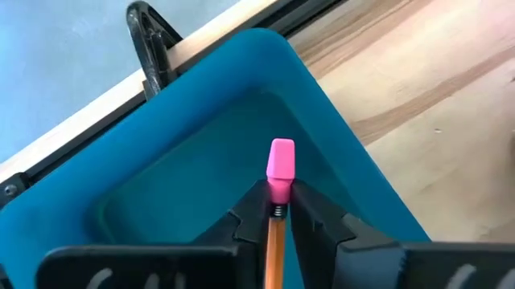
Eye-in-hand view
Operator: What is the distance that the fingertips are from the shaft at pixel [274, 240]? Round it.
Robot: 2 cm
